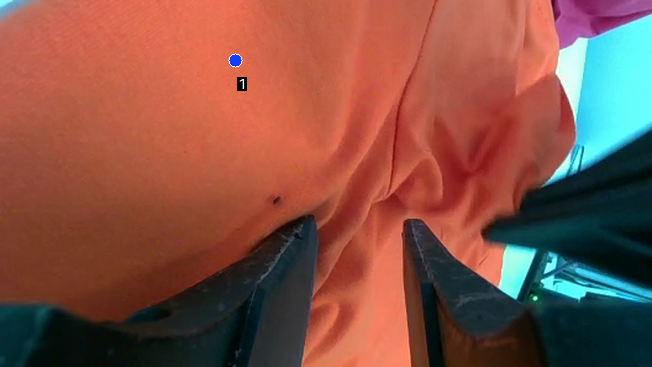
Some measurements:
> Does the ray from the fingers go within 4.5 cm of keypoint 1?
no
